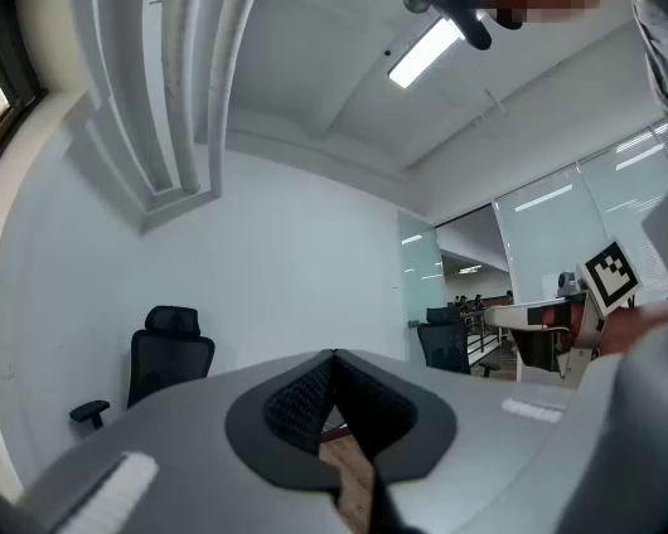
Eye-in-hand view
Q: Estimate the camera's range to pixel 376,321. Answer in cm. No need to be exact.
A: It's about 185 cm away.
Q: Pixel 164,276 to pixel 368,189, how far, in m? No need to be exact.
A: Approximately 2.48 m.
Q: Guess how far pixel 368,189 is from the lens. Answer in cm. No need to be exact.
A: Pixel 368,189 sits about 249 cm away.
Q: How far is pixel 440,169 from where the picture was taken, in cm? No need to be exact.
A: Depth: 267 cm.
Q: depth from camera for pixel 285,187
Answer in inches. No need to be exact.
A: About 65 in from the camera.
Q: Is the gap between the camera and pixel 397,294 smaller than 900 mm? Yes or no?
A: No.
